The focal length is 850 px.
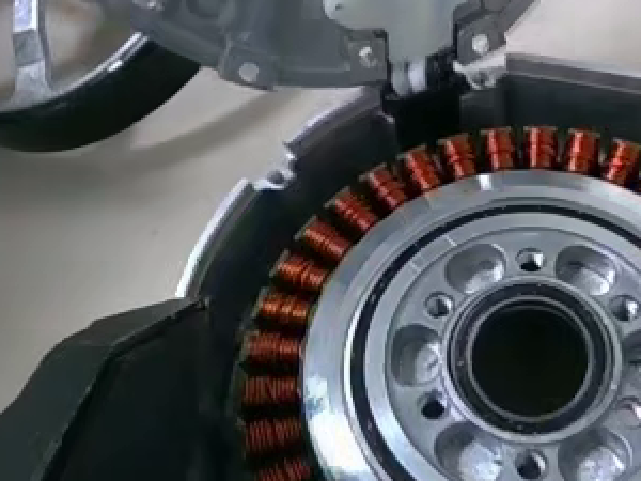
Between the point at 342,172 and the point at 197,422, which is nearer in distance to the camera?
the point at 197,422

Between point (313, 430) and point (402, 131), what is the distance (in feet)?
0.159

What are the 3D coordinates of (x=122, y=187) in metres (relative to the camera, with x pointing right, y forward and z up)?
(-0.039, 0.173, 0.011)

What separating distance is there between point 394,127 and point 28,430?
0.254ft

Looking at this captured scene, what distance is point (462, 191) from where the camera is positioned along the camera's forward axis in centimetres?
12.3

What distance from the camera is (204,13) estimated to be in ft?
0.384

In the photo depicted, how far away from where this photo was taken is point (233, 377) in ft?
0.398

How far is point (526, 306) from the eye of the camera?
0.370 ft

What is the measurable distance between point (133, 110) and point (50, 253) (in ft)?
0.105

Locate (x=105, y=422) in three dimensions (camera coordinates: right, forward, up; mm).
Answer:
(-18, 75, -16)

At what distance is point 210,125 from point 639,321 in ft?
0.331

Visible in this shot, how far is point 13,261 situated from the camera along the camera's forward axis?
0.168 metres

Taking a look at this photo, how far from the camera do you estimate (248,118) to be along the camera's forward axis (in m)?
0.177

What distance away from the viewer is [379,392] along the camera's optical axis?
0.364ft

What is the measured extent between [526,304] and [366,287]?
0.87 inches

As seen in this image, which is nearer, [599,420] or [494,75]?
[599,420]

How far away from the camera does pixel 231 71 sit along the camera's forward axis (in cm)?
12.2

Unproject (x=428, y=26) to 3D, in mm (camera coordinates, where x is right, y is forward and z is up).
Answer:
(16, 122, 31)

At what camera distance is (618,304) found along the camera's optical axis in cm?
11.1
